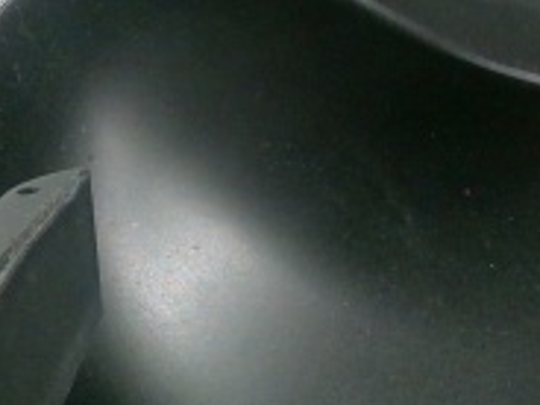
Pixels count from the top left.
From the lens, pixel (432,177) is about seventeen centimetres away.
A straight line from pixel (350,306) to pixel (409,110) would be seven centimetres long.
Subtracting the depth of pixel (330,344) from that of pixel (250,30) gives four centimetres.
